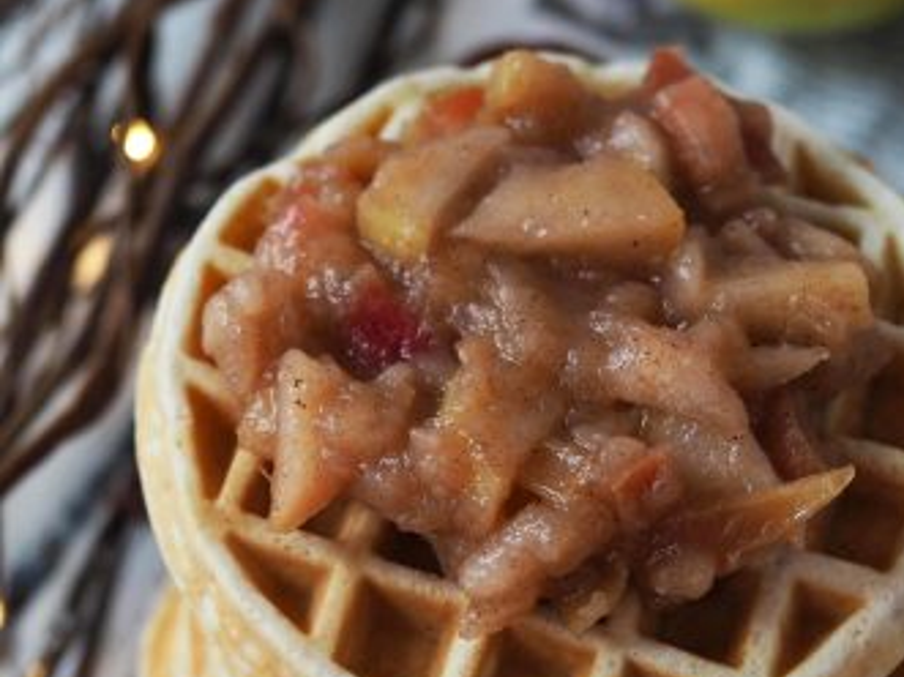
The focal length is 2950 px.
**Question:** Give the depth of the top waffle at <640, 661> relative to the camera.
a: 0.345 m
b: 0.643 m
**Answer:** a

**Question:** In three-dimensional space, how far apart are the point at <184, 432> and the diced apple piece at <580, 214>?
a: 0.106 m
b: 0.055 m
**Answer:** b

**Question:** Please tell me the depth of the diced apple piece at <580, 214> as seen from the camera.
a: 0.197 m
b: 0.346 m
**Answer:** b

